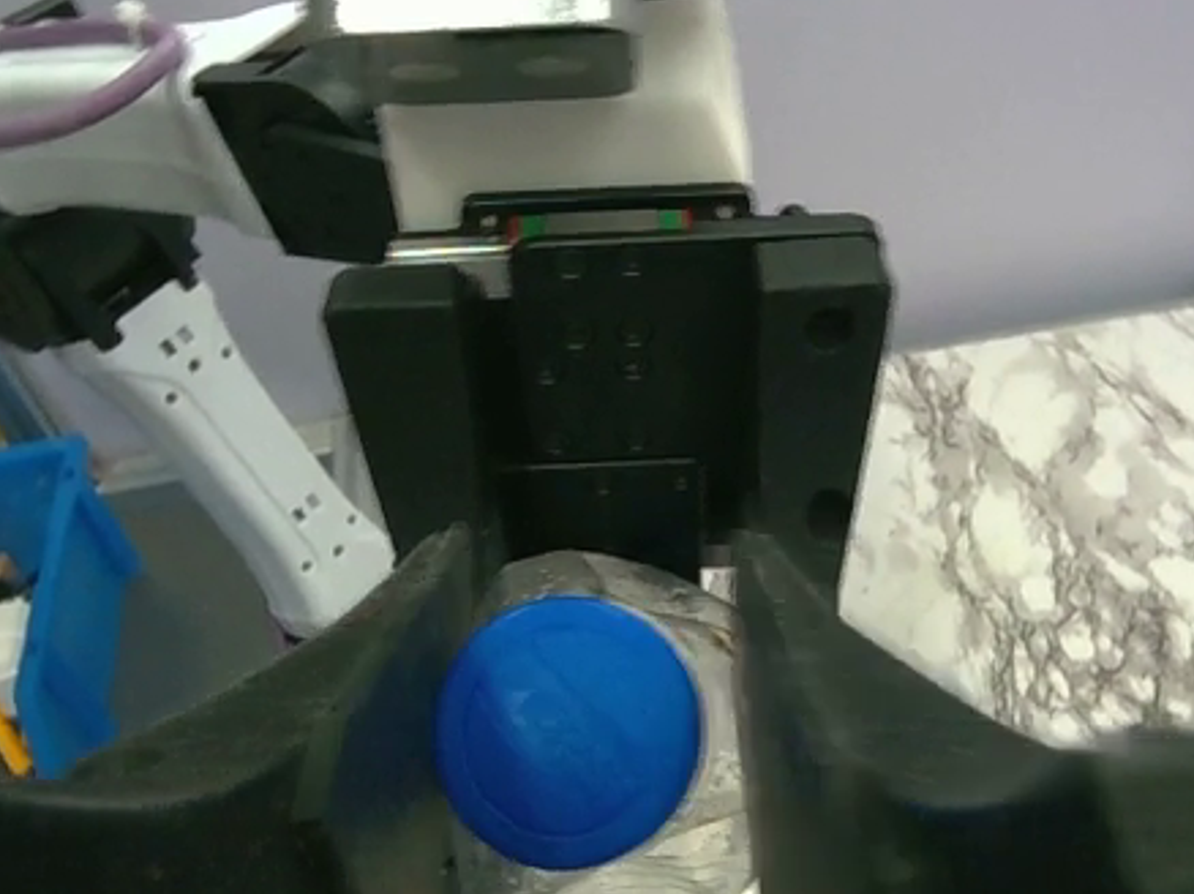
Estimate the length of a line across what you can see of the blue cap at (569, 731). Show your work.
Physical size ≈ 2.9 cm
Edges: (569, 598), (569, 868)
Size in the image = 868 - 598 = 270 px
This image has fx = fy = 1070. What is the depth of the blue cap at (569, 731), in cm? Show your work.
Depth = focal length * physical size / size in the image = 1070 * 2.9 / 270 = 11.5 cm
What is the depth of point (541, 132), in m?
0.175
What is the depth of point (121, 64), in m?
0.340
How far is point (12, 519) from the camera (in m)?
0.726
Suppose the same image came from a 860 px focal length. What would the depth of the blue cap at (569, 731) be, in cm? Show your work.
Depth = focal length * physical size / size in the image = 860 * 2.9 / 270 = 9.2 cm
